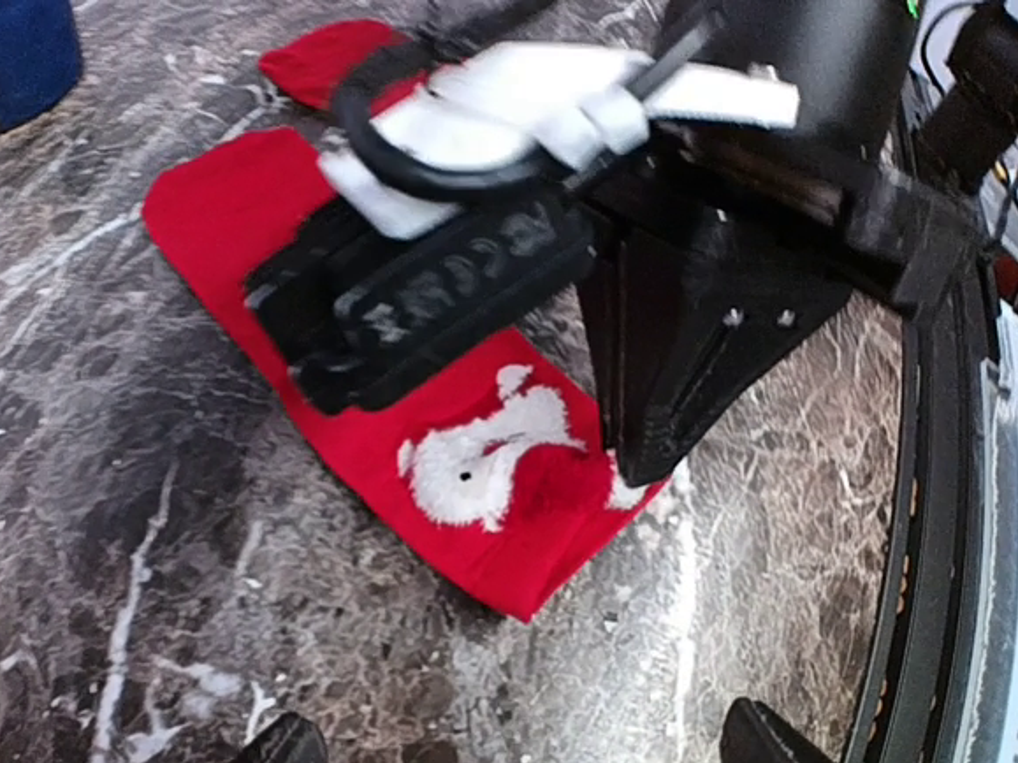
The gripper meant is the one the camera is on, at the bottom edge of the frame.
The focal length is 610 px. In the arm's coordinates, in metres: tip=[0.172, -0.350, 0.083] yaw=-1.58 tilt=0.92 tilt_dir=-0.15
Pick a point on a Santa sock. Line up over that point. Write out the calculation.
Santa sock: pixel (484, 466)
Where the gripper would land: (474, 731)
Offset right in the picture ~ 0.001 m
Offset up in the picture ~ 0.078 m
Picture right, in the arm's axes = (cos(yaw), sin(yaw)) = (cos(-1.58), sin(-1.58)) = (-0.009, -1.000)
Picture up, in the arm's axes = (-sin(yaw), cos(yaw)) = (1.000, -0.009)
Move = offset right * picture right + offset up * picture up = 0.001 * (-0.009, -1.000) + 0.078 * (1.000, -0.009) = (0.078, -0.002) m
Goal = tip + move = (0.172, -0.350) + (0.078, -0.002) = (0.250, -0.352) m
Distance to move = sqrt(0.078**2 + (-0.002)**2) = 0.078 m
Lined up to begin with (within 0.02 m)? 0.078 >= 0.02, so no
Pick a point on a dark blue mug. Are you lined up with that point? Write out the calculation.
Dark blue mug: pixel (43, 71)
Where the gripper would land: (474, 731)
Offset right in the picture ~ -0.246 m
Offset up in the picture ~ 0.273 m
Picture right, in the arm's axes = (cos(yaw), sin(yaw)) = (cos(-1.58), sin(-1.58)) = (-0.009, -1.000)
Picture up, in the arm's axes = (-sin(yaw), cos(yaw)) = (1.000, -0.009)
Move = offset right * picture right + offset up * picture up = -0.246 * (-0.009, -1.000) + 0.273 * (1.000, -0.009) = (0.275, 0.244) m
Goal = tip + move = (0.172, -0.350) + (0.275, 0.244) = (0.447, -0.106) m
Distance to move = sqrt(0.275**2 + 0.244**2) = 0.368 m
Lined up (within 0.02 m)? 0.368 >= 0.02, so no
